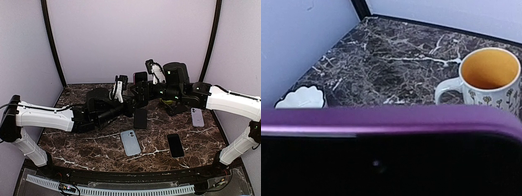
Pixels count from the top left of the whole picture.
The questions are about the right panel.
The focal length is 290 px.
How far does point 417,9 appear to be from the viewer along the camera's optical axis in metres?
0.727

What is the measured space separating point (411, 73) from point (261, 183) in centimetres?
55.5

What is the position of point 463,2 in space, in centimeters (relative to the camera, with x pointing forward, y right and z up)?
(61.1, 16.4, 21.4)

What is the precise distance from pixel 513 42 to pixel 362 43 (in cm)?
37.6

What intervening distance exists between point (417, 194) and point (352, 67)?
641 millimetres

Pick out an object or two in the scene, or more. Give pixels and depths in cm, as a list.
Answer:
- purple phone case [361,120]: 5.0 cm
- white dish [300,97]: 61.9 cm
- flowered mug [489,77]: 42.6 cm

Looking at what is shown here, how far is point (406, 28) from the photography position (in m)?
0.718

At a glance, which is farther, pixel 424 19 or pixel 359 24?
pixel 359 24

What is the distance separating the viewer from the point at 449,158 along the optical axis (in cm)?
4.9

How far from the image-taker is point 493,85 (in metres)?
0.432

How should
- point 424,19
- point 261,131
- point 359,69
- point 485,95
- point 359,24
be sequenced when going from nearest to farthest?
point 261,131 < point 485,95 < point 359,69 < point 424,19 < point 359,24

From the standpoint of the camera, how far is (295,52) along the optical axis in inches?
29.54

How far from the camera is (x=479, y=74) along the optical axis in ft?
1.386

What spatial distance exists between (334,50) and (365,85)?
19.7 centimetres

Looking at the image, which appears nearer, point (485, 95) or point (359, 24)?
point (485, 95)

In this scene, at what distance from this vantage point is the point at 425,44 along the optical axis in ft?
2.141

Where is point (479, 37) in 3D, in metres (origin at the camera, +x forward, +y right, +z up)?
(0.630, 0.203, 0.139)

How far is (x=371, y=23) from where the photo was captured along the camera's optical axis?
0.793m
